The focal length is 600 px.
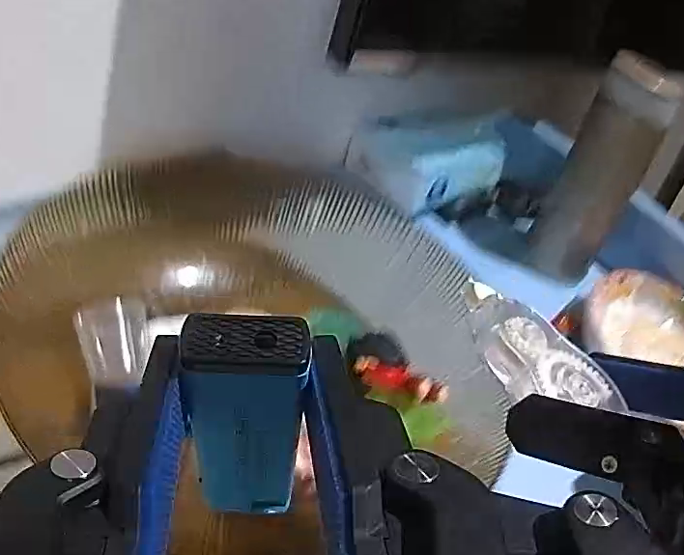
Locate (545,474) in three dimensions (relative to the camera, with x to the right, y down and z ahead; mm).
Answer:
(134, 128, 355)

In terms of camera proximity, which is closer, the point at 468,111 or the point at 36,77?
the point at 36,77

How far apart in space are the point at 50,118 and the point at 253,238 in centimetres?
15.8

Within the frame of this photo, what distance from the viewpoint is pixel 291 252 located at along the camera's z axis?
41.7 centimetres

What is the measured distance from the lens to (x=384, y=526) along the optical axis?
79 millimetres

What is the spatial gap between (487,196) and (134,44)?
377 millimetres

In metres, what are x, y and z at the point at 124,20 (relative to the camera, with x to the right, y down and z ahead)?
(-0.129, -0.155, 0.318)

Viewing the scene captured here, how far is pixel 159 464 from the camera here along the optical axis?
0.09 metres

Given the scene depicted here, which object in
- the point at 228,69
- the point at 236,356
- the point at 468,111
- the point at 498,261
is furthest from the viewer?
the point at 468,111

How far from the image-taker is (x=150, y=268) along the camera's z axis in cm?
36.1

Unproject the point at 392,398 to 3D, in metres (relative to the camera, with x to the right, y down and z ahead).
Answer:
(0.028, 0.066, 0.319)

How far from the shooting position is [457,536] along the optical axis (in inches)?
2.87

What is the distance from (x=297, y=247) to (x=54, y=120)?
18.6 cm

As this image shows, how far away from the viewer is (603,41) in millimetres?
515

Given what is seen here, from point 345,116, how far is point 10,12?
1.009 ft

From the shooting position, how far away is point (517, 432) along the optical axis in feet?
0.57

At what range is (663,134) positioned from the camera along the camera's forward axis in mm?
431

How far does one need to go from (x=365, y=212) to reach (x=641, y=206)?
30.8 centimetres

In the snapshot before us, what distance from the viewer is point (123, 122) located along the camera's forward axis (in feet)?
1.21

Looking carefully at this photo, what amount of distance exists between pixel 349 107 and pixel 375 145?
4.1 cm

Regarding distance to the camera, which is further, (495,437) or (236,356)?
(495,437)

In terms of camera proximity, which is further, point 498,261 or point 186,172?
point 498,261

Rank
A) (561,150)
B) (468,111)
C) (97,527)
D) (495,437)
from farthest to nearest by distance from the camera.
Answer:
(468,111), (561,150), (495,437), (97,527)
